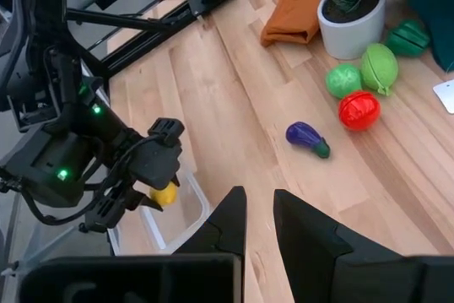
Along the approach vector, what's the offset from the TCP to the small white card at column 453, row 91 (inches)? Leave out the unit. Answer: 11.1
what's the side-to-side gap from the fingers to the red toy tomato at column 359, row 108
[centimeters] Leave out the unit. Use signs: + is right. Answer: 16.7
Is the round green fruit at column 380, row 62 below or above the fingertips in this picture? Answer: above
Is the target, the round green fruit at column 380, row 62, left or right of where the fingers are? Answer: right
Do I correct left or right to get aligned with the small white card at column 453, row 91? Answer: right
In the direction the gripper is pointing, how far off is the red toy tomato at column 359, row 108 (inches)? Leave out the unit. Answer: 10.7
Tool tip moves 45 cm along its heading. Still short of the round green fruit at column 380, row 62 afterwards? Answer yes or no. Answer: no
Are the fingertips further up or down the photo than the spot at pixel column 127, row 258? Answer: up
